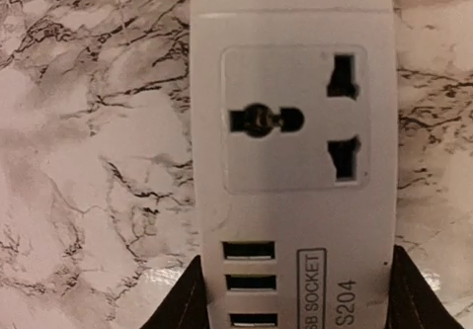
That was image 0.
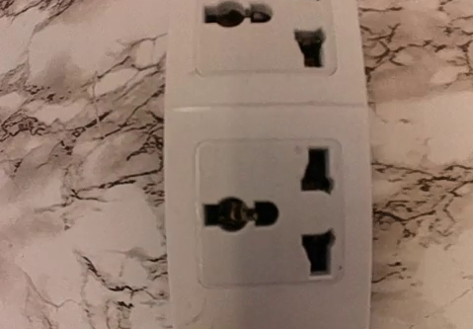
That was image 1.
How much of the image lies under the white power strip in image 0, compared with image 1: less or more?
More.

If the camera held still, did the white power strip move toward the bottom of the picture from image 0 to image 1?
Yes.

